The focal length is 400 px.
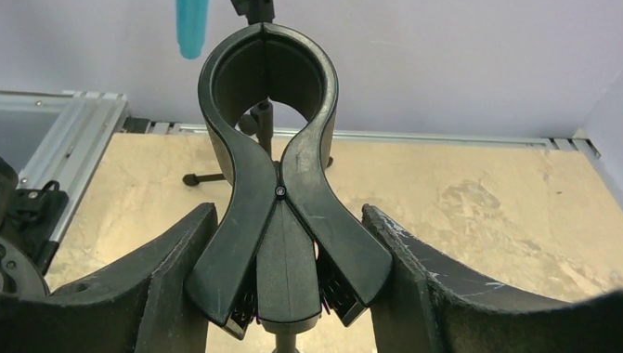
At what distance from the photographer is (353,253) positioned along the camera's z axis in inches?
3.87

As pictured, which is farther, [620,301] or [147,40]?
[147,40]

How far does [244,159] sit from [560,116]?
69.1 cm

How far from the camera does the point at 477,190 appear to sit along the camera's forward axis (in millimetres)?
550

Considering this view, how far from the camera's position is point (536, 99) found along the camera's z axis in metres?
0.63

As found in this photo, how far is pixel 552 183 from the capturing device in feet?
1.87

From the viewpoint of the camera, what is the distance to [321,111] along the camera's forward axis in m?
0.12

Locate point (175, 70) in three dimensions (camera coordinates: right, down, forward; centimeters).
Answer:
(-20.3, -15.9, 59.0)

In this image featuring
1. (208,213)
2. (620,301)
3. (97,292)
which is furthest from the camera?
(208,213)

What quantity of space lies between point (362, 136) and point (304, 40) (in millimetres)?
508

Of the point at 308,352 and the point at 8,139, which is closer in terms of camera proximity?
the point at 308,352

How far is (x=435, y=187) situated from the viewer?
0.55 m

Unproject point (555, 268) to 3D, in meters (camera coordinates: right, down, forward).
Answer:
(0.281, 0.106, 0.476)

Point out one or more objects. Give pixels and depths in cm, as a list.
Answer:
- black spring clip (246, 188): 10.6 cm
- teal microphone (192, 2): 37.6 cm

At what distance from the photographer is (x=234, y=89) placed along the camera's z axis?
146 mm

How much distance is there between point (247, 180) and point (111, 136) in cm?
54.8

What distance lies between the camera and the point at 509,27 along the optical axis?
1.775 ft

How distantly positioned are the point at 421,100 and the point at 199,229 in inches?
22.65
